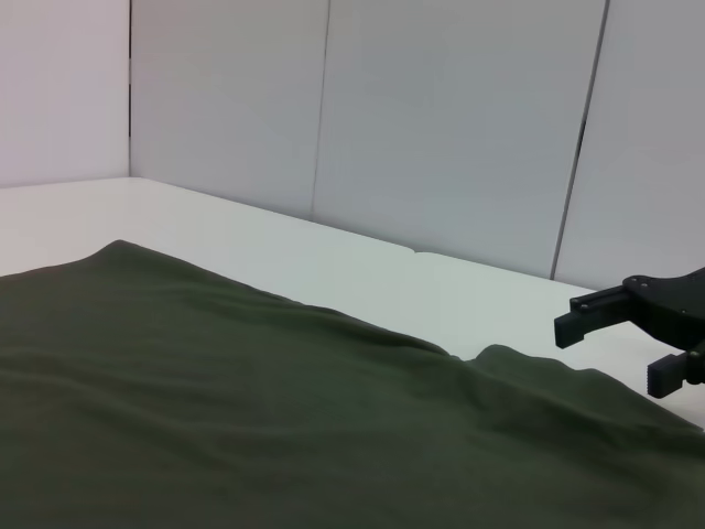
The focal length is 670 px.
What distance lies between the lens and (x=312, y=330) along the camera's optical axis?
0.617 metres

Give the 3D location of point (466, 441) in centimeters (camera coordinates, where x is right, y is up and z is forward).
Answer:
(8.3, -11.8, 46.0)

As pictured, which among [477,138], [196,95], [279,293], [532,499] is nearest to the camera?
[532,499]

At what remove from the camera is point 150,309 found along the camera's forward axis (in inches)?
24.88

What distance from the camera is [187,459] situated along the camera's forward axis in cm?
40.9

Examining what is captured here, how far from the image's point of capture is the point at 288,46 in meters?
1.031

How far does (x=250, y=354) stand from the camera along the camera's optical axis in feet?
1.836

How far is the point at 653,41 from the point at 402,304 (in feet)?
1.376

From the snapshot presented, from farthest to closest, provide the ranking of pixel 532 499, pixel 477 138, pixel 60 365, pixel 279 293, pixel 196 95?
pixel 196 95
pixel 477 138
pixel 279 293
pixel 60 365
pixel 532 499

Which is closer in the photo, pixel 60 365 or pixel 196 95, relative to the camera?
pixel 60 365

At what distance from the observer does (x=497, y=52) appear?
871 mm

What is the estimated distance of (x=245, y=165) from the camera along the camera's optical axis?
1121mm

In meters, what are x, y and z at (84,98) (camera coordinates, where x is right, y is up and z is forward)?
(-0.434, 0.284, 1.127)

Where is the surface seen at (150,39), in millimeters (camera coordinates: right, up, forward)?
(-332, 393, 1156)

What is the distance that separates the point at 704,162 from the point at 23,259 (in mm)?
769

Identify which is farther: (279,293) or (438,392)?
(279,293)

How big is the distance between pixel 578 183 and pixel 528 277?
5.34 inches

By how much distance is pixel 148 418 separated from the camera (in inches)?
17.68

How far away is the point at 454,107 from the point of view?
36.07 inches

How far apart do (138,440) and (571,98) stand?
0.662 meters

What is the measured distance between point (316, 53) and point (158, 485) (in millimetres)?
773

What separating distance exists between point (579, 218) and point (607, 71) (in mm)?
180

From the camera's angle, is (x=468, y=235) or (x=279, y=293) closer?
(x=279, y=293)
